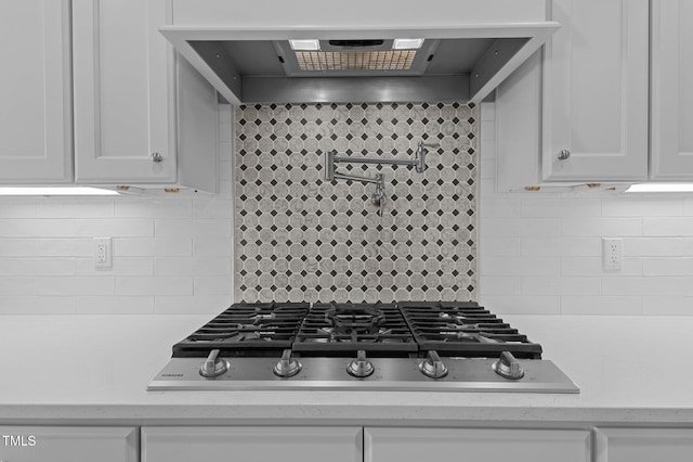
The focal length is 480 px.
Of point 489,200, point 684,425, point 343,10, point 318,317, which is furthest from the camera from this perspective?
point 489,200

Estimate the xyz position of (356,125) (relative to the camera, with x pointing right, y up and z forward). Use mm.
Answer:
(39, 403, 1837)

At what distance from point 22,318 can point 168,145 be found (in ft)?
3.22

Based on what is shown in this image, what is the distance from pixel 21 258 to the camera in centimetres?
184

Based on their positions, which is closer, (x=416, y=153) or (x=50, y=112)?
(x=50, y=112)

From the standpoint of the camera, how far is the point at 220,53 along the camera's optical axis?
1.53m

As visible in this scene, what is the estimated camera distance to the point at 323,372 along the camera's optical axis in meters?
1.11

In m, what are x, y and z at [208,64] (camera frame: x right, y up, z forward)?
(-0.41, 0.50, 1.44)

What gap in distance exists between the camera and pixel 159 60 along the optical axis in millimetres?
1419

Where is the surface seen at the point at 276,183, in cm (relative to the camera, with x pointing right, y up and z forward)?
(-27, 18, 185)

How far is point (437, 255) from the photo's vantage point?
1849mm

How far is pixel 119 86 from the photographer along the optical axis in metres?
1.42

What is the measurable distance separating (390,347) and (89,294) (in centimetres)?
127

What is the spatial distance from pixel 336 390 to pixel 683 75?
1.33 metres

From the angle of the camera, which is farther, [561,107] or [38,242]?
[38,242]

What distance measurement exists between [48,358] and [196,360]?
1.45ft

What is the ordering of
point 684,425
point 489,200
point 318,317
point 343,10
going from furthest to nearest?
point 489,200
point 318,317
point 343,10
point 684,425

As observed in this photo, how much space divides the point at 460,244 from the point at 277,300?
73 cm

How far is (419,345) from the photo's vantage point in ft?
4.03

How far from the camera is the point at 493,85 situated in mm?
1592

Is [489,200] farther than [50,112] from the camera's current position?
Yes

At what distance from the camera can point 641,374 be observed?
1155 millimetres

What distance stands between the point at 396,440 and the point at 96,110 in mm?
1232
